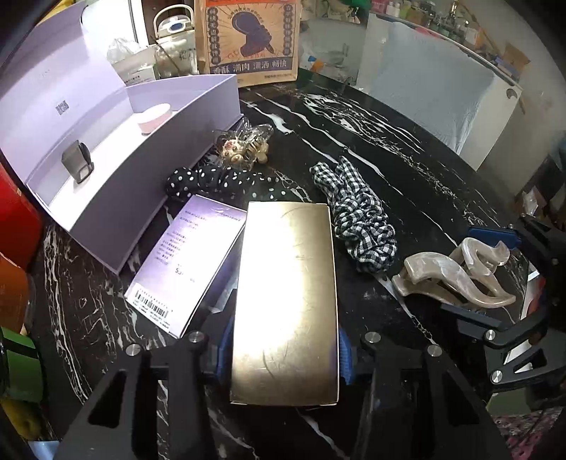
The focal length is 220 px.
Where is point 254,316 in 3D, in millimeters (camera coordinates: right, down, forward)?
(-12, 32, 86)

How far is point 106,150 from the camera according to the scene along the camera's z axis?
0.21m

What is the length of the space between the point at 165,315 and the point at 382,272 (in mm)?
140

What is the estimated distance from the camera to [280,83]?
29.9cm

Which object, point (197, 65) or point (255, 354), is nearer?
point (255, 354)

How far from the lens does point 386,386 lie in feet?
0.17

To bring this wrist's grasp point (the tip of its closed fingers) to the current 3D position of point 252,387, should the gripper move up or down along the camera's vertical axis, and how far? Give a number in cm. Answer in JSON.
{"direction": "down", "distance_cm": 2.4}

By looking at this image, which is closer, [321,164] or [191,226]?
[191,226]

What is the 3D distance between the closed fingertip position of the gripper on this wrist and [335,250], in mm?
48

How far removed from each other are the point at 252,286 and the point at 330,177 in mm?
94

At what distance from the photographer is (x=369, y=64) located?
1.14 m

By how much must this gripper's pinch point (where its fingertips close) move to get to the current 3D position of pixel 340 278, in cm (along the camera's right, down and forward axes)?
(3.8, -1.0, 0.5)

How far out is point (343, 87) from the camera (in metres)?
0.30

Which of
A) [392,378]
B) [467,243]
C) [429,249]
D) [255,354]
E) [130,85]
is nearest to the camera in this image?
[392,378]

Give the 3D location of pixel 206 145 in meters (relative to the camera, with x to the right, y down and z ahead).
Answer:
(-0.075, -0.094, 0.192)

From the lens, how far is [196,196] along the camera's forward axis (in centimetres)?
14.6

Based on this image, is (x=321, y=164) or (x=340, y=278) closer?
(x=340, y=278)

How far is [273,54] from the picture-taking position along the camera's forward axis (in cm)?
24.9

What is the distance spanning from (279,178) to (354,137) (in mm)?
112

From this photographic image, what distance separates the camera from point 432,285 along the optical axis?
120mm

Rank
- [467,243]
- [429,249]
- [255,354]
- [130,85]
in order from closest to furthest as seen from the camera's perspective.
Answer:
[255,354], [467,243], [429,249], [130,85]

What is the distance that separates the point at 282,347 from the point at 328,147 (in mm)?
189

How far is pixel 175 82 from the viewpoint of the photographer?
206 mm

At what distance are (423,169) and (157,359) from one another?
0.28 metres

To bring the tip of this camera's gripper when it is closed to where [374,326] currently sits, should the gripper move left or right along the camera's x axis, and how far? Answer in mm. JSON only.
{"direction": "right", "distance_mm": 58}

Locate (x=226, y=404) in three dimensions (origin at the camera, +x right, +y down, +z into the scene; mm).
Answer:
(-32, 94, 95)

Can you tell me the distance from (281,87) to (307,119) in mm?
118
